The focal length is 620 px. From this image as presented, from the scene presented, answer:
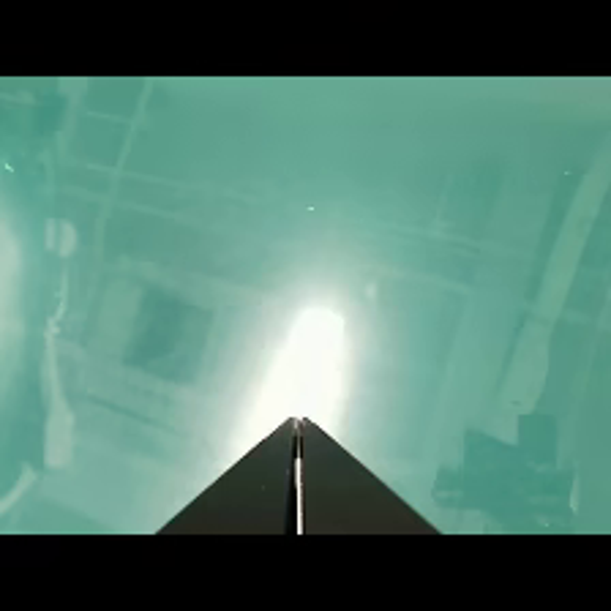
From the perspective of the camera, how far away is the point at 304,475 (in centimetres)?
13.7

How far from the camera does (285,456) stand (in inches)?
5.50

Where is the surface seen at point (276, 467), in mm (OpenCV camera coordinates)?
(2, 27, 134)

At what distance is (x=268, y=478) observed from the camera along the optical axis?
0.419ft

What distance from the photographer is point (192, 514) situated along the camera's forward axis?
11.3cm

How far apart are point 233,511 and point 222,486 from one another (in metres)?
0.01

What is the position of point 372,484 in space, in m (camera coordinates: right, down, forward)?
(0.021, 0.029, 0.125)

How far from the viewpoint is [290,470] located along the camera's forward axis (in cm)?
13.7

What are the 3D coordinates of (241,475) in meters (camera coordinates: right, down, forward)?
(-0.005, 0.028, 0.129)

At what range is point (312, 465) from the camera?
136 millimetres

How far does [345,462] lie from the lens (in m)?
0.14

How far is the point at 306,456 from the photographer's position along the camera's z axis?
140 mm

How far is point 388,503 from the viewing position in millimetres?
116
